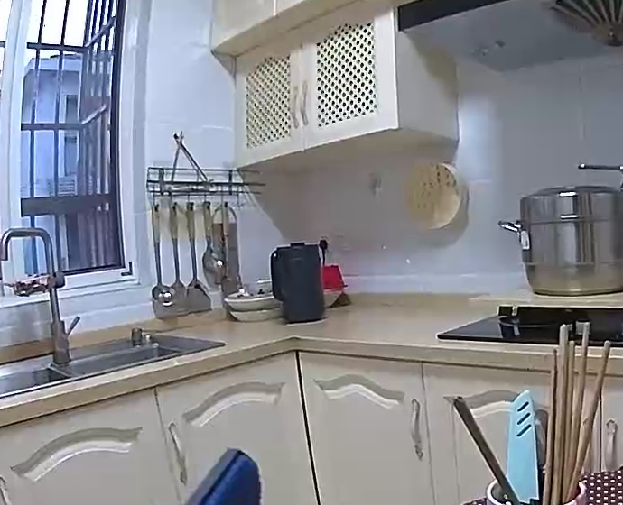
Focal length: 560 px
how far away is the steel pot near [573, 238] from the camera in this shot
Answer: The steel pot near [573, 238] sits 1.094 m from the camera.
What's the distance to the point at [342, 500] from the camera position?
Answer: The camera is separated from the point at [342, 500] by 1.386 m.
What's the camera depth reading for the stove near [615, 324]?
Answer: The distance from the camera to the stove near [615, 324] is 0.970 m.
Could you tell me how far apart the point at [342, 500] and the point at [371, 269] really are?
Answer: Taking depth into account, the point at [342, 500] and the point at [371, 269] are 0.845 m apart.
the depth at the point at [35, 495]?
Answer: Seen from the camera, the point at [35, 495] lies at a depth of 0.921 m.
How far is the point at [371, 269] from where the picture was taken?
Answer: From where the picture was taken, the point at [371, 269] is about 1.966 m away.
